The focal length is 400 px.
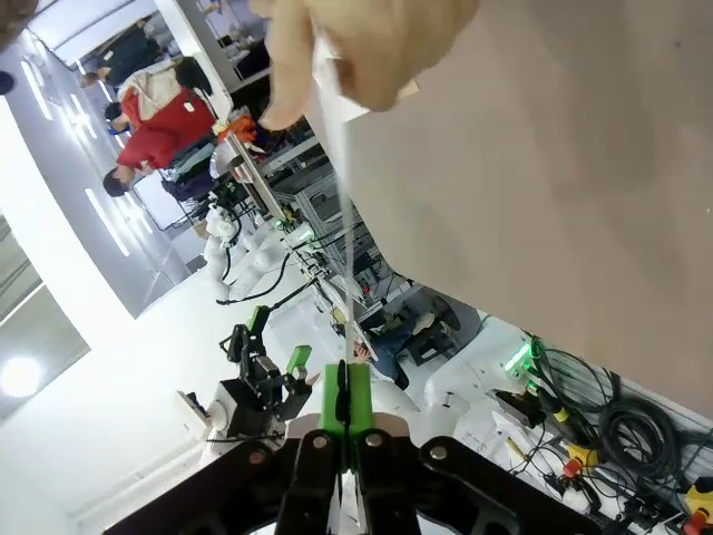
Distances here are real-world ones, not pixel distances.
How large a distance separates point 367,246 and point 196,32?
1.691 metres

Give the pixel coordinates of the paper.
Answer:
(349, 269)

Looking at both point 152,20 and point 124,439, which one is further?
point 152,20

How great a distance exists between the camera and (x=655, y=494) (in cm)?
59.7

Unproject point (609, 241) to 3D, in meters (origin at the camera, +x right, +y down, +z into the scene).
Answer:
(0.222, -0.032, 0.307)

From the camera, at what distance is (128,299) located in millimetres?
3593

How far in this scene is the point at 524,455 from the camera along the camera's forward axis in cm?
106.3

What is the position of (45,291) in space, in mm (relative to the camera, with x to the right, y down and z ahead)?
(-3134, 139, 3199)

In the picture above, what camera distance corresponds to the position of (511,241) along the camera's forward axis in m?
0.452

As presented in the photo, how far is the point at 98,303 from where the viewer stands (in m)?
3.235

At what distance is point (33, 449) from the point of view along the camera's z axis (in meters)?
2.821

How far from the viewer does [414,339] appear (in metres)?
3.801

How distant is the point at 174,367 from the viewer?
335.5 cm

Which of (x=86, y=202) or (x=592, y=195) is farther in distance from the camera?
(x=86, y=202)

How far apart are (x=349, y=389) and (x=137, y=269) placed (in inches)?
188.50

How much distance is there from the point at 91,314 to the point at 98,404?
2.769 ft

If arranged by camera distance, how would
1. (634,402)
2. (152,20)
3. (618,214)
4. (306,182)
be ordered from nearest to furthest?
1. (618,214)
2. (634,402)
3. (306,182)
4. (152,20)

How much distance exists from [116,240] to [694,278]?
4.817 metres
